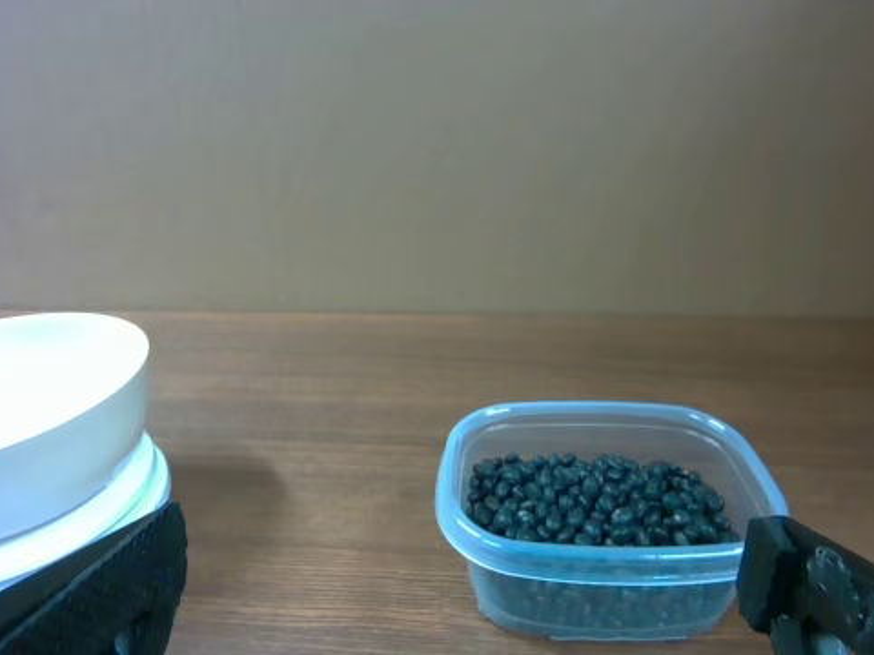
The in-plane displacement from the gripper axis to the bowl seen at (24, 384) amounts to 29.5 centimeters left and 12.2 centimeters down.
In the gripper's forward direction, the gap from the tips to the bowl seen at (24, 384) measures 25.8 centimeters.
